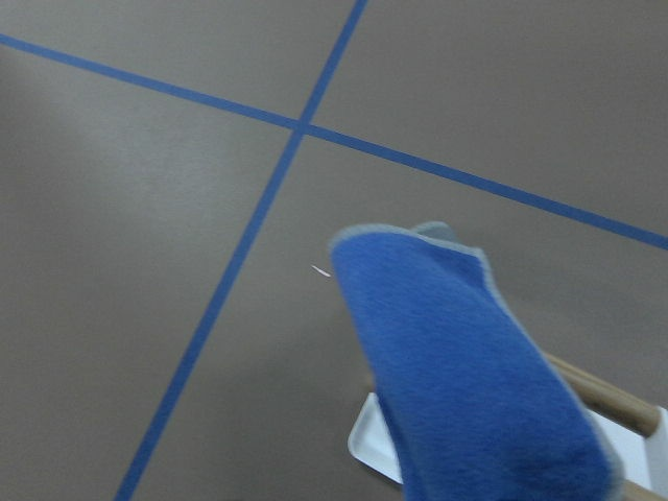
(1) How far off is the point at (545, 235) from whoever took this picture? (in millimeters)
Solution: Estimated at 356 mm.
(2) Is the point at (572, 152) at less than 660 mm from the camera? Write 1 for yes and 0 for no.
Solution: 1
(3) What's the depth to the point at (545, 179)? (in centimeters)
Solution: Looks like 37.2 cm.
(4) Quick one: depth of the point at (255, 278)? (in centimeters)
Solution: It's 35.6 cm away.
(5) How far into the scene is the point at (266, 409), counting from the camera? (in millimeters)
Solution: The camera is 322 mm from the point at (266, 409).
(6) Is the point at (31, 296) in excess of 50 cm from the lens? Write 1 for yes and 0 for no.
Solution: 0
